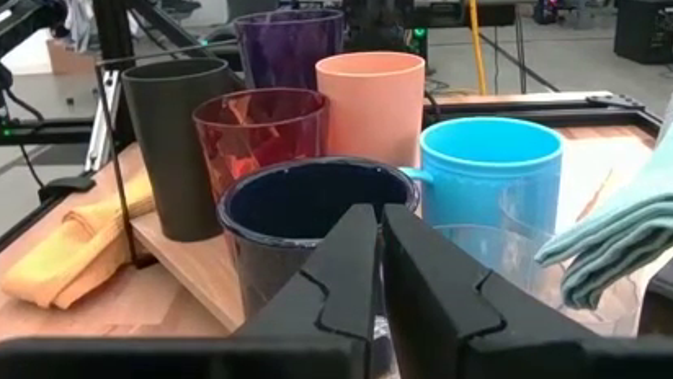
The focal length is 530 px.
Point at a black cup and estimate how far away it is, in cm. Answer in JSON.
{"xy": [169, 87], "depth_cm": 37.1}
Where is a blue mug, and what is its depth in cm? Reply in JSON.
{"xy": [474, 198], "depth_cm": 29.9}
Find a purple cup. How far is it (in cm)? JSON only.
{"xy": [289, 38], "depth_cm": 40.1}
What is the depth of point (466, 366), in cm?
6.0
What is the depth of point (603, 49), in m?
5.416
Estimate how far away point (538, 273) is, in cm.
31.5
